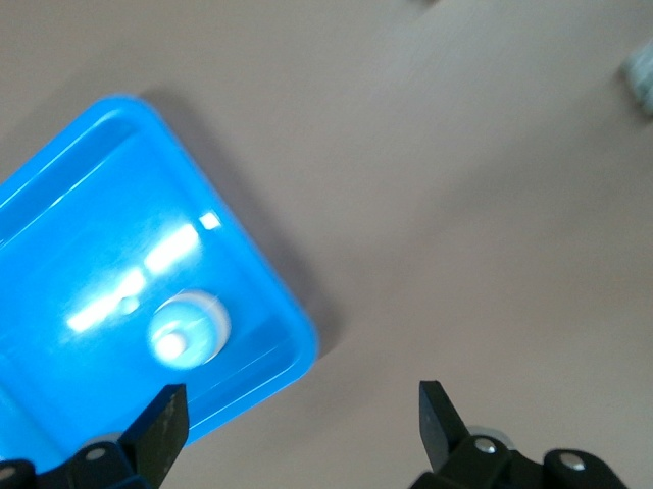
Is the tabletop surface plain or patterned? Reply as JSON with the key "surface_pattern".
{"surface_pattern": "plain"}
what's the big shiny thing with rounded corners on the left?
a blue plastic tray
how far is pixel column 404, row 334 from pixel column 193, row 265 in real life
18.8 cm
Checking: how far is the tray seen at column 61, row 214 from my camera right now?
33.5 cm
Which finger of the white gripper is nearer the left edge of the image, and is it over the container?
The gripper is black; its left finger overlaps the container.
